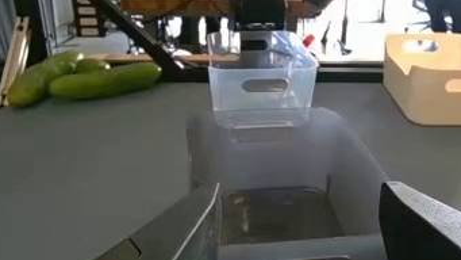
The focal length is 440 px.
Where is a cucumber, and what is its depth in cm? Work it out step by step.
Pixel: (111, 81)
Edges: (49, 93), (159, 73)
Size in the image = sqrt((159 - 49)**2 + (93 - 73)**2) = 112 px
Physical size ~ 16.6 cm
Distance = focal length * physical size / size in the image = 440 * 16.6 / 112 = 65.2 cm
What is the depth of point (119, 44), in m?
0.826
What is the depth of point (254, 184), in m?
0.441
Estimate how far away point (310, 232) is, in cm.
37.9
